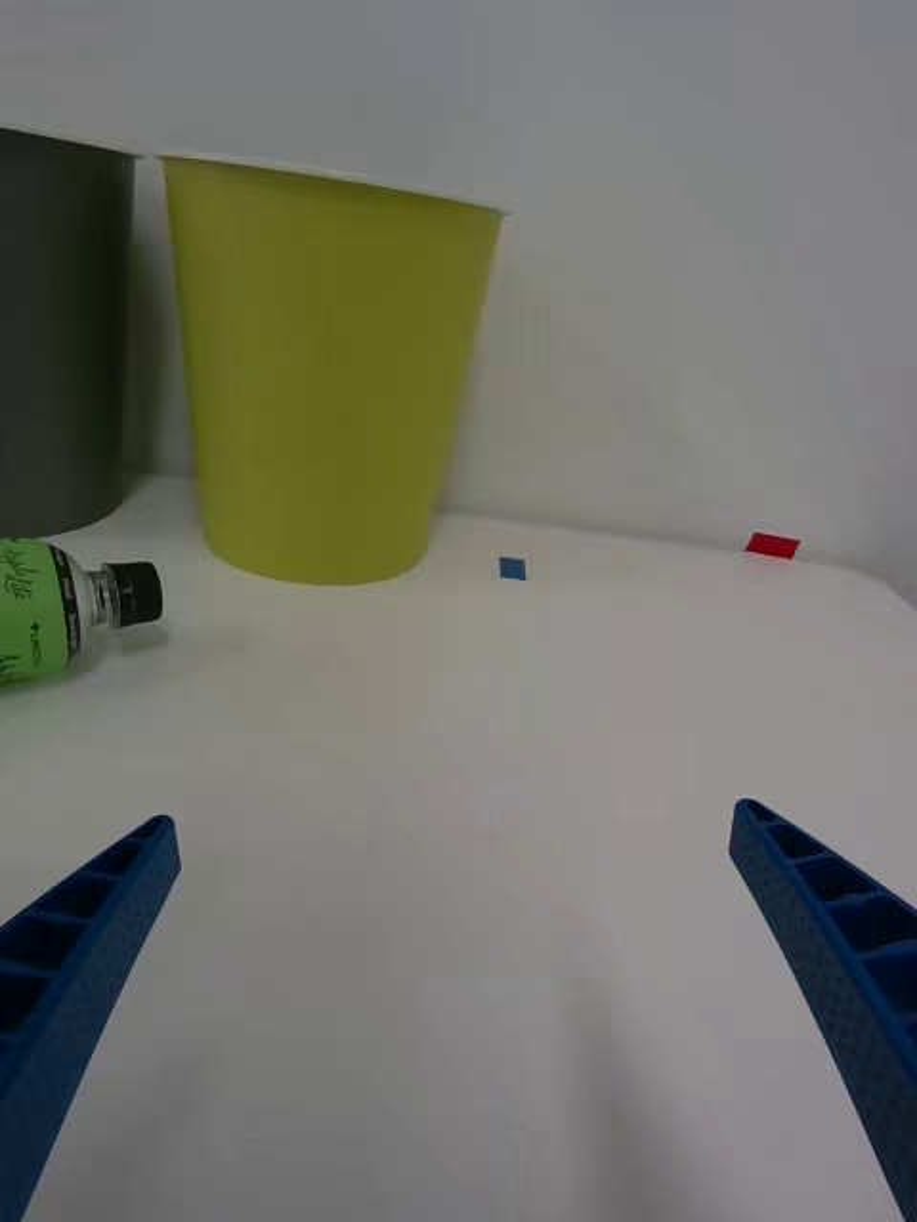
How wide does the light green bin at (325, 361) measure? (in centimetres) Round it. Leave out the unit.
17
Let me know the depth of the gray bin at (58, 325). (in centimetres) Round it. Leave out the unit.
43
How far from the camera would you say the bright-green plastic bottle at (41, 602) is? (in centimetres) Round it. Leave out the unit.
32
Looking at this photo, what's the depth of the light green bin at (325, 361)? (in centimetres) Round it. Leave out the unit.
41
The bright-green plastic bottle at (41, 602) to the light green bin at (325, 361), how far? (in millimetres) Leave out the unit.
190
